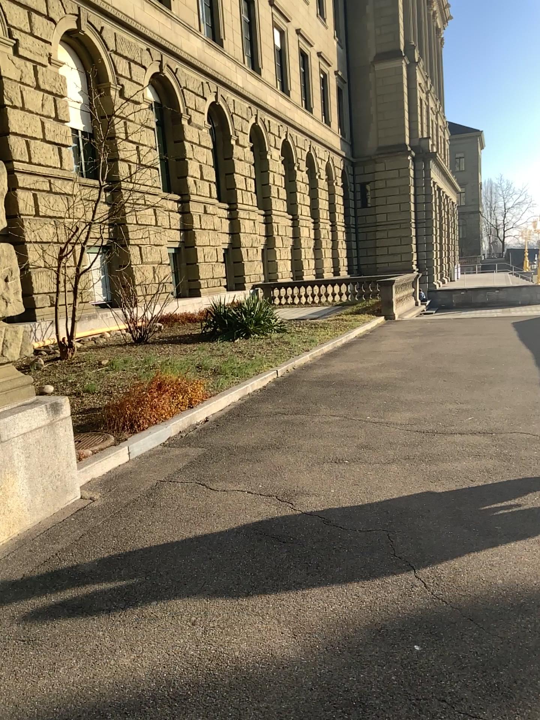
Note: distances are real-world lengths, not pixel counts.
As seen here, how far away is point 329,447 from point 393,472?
2.40ft

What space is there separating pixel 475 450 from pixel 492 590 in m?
1.92

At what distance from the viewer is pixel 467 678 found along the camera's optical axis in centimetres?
216

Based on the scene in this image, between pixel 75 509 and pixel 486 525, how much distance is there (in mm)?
2466

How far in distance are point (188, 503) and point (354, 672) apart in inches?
70.8

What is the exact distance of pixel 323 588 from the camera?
2752 mm

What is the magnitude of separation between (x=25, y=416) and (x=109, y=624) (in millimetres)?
1494

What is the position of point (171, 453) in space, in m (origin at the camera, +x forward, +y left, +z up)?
(4.86, 0.79, -0.82)

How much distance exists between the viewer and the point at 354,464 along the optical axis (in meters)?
4.38

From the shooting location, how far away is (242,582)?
282cm

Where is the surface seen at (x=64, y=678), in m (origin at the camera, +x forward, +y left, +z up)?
(2.24, 0.76, -1.22)

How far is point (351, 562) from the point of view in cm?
297

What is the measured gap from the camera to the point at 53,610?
268 centimetres

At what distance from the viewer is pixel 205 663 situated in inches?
89.4

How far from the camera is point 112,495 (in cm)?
397

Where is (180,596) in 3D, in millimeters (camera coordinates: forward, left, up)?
(2734, 407, -1118)

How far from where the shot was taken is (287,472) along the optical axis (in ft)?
14.0
